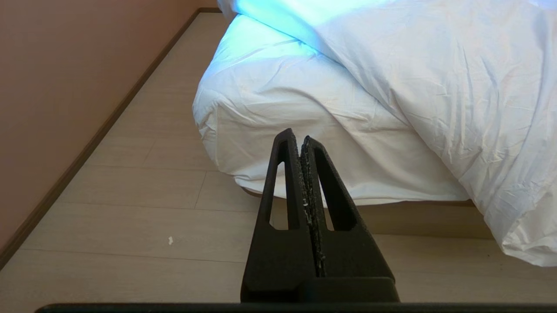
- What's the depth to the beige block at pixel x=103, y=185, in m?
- 1.110 m
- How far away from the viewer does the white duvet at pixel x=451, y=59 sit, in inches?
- 21.1 in
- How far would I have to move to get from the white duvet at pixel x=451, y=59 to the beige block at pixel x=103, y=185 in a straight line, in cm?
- 121.7 cm
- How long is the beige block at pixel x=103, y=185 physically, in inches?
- 20.8 in
